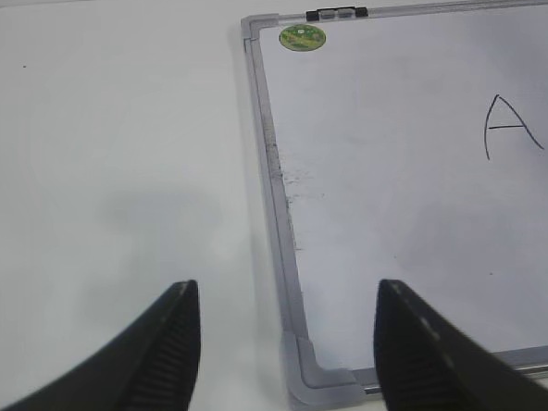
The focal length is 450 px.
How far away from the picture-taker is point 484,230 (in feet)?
1.177

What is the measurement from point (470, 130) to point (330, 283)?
214mm

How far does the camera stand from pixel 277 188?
390mm

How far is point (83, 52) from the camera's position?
1.706 feet

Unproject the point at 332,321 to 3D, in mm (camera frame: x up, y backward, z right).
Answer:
(-80, -316, 41)

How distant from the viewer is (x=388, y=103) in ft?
1.486

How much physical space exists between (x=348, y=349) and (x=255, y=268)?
0.089m

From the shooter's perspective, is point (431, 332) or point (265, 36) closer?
point (431, 332)

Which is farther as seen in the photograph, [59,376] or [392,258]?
[392,258]

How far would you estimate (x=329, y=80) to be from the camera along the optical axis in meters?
0.477

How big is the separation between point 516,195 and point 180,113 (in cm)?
31.7

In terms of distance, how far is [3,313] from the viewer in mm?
330

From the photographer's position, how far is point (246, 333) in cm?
31.7

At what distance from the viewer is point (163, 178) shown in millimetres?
404

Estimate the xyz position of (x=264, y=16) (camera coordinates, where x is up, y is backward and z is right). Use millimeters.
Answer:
(232, -553, -12)

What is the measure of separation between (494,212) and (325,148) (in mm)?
151

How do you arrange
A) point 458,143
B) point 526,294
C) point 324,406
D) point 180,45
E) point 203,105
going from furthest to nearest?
point 180,45 > point 203,105 > point 458,143 > point 526,294 > point 324,406

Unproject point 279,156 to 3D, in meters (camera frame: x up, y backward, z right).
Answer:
(0.044, -0.412, 0.005)

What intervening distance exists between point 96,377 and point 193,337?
0.125ft

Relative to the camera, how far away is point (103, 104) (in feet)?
1.526

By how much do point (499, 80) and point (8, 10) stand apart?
0.589 m

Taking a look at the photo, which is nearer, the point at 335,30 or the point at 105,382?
the point at 105,382

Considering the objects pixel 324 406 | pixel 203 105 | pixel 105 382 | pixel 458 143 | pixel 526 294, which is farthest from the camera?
pixel 203 105
